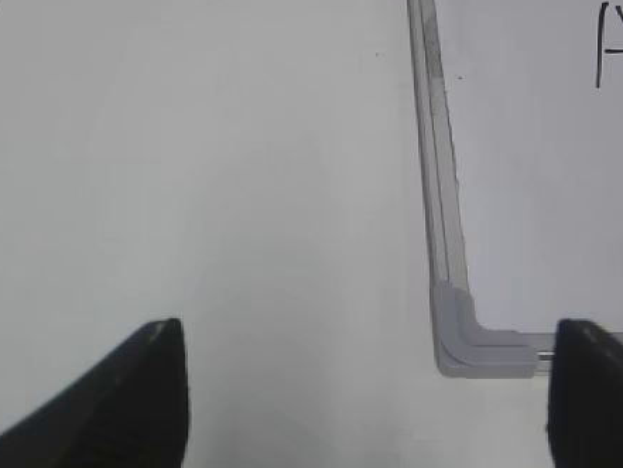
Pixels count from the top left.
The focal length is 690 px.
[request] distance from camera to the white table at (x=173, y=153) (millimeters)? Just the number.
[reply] 454
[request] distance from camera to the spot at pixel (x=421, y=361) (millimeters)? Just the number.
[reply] 365
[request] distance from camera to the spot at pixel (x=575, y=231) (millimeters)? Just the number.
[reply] 396
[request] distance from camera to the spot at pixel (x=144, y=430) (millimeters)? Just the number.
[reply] 103
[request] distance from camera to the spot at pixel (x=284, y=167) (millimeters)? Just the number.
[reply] 441
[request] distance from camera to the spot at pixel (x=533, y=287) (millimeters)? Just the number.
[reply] 378
